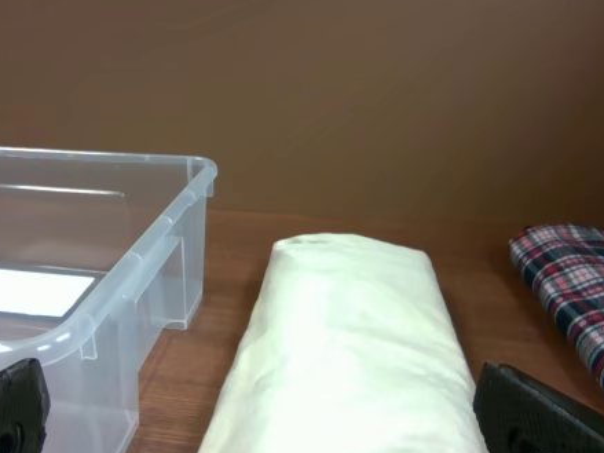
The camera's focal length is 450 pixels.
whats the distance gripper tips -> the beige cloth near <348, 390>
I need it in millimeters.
196 millimeters.
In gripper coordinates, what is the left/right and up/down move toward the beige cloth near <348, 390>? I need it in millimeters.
Right by 46 millimeters, down by 137 millimeters.
